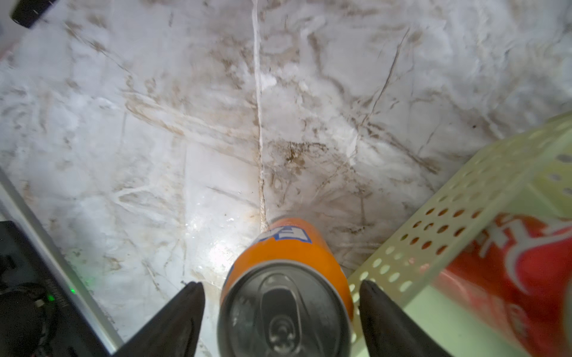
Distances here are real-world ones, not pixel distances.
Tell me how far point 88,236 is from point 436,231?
0.32 metres

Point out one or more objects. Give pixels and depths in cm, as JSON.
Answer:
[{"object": "pale green basket", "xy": [449, 198], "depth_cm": 15.7}, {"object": "marble table", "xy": [155, 123], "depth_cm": 21.7}]

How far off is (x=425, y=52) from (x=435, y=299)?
0.22 metres

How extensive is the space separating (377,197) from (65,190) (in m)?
0.33

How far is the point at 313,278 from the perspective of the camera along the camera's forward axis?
0.269 ft

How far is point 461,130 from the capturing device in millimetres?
191

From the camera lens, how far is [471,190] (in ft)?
0.46

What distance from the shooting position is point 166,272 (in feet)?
0.67

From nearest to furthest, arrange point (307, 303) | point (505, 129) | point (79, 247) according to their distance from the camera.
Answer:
1. point (307, 303)
2. point (505, 129)
3. point (79, 247)

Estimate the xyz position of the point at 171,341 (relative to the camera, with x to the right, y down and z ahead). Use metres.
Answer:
(-0.041, 0.057, 0.075)

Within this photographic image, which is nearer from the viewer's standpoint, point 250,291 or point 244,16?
point 250,291

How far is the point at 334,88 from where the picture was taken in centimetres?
20.4

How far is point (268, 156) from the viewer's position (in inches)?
8.04

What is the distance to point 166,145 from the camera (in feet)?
0.70

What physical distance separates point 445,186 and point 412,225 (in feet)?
0.16

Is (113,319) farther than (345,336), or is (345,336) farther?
(113,319)

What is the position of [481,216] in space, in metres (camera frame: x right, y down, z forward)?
(0.107, 0.020, 0.108)

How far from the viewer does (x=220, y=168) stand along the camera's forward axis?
0.21 m
